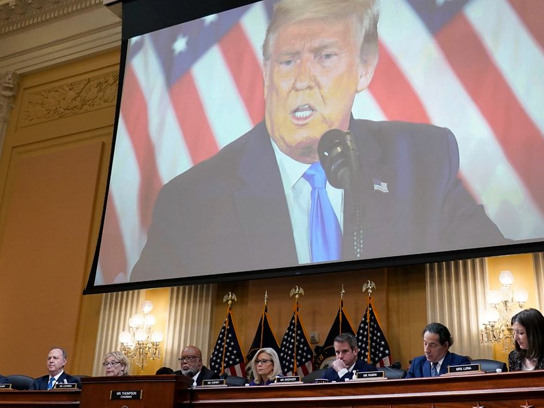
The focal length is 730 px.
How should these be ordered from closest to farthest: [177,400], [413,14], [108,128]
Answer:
1. [177,400]
2. [413,14]
3. [108,128]

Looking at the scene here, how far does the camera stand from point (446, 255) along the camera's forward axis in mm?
5755

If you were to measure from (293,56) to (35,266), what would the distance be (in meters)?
4.04

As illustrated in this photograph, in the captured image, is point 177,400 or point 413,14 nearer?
point 177,400

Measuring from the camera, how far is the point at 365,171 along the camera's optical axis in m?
6.36

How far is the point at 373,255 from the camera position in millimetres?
6049

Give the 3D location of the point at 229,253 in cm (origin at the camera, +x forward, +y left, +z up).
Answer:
(677, 39, -46)

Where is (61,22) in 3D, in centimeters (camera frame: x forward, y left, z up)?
(976, 286, 246)

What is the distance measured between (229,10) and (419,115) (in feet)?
8.55

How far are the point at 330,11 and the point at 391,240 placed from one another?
2415 mm

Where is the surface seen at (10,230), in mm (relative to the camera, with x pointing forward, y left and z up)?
(9074, 3294, -328)

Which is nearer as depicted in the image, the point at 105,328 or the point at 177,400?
the point at 177,400

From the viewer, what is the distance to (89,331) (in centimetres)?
799

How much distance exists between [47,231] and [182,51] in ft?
9.08

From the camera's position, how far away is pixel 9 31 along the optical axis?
1014cm

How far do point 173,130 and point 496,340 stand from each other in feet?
12.6

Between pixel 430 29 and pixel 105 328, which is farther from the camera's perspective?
pixel 105 328

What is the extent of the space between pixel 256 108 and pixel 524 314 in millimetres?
3896

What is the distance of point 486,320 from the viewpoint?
19.2 ft

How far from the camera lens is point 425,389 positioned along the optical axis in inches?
143

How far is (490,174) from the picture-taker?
584 centimetres

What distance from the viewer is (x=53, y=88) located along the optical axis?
9.63m

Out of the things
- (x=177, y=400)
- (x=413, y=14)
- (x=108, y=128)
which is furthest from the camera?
(x=108, y=128)
